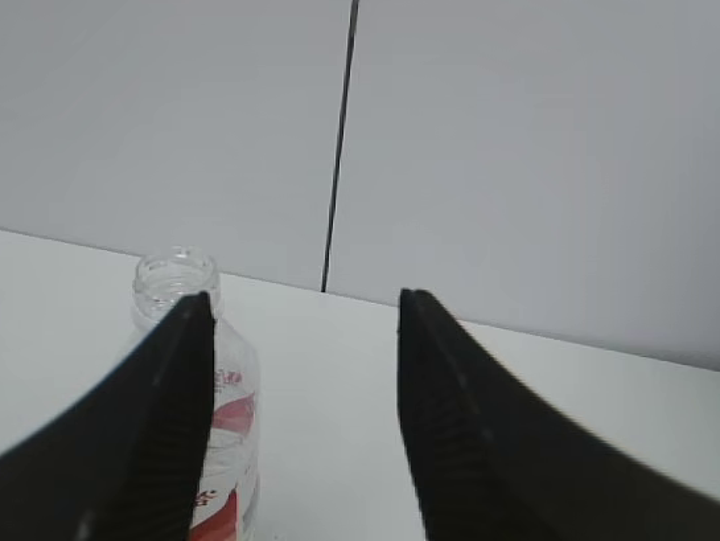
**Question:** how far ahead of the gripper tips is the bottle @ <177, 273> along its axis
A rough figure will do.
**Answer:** about 10 centimetres

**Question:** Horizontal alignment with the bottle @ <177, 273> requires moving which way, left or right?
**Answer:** left

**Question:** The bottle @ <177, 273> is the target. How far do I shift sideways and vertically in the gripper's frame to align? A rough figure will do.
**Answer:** left by 4 centimetres, then down by 4 centimetres

